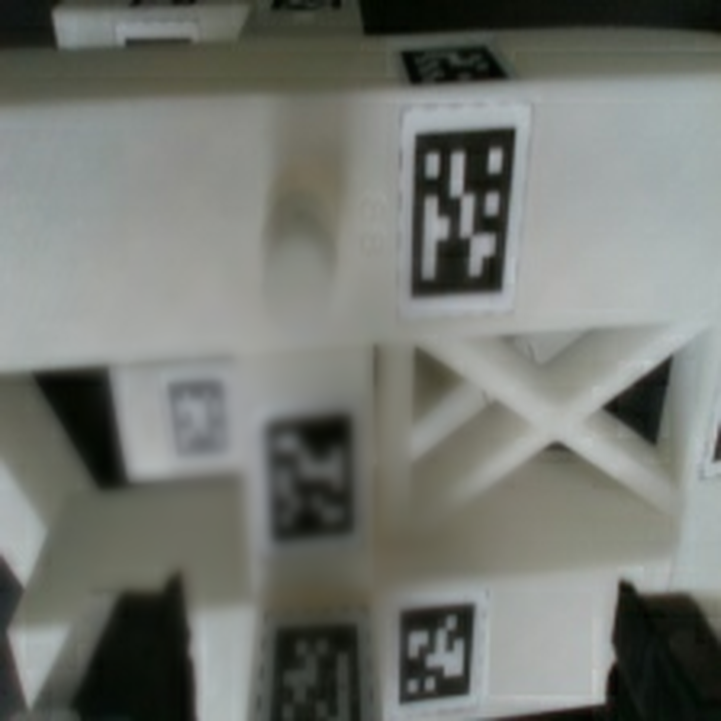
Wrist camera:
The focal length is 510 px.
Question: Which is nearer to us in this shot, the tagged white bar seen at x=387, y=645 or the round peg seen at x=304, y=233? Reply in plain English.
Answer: Of the tagged white bar seen at x=387, y=645 and the round peg seen at x=304, y=233, the shallower in depth is the round peg.

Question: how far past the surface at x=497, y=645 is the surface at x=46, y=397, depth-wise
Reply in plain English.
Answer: Compared with the surface at x=497, y=645, the surface at x=46, y=397 is farther from the lens by 8 cm.

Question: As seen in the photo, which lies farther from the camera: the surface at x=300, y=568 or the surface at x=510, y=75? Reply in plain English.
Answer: Of the surface at x=300, y=568 and the surface at x=510, y=75, the more remote from the camera is the surface at x=300, y=568.

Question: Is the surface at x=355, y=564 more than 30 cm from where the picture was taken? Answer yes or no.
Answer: No.

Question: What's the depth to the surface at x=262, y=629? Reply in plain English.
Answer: The distance from the camera to the surface at x=262, y=629 is 12 cm.

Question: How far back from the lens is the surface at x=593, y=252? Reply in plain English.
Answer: The photo places the surface at x=593, y=252 at a depth of 11 cm.

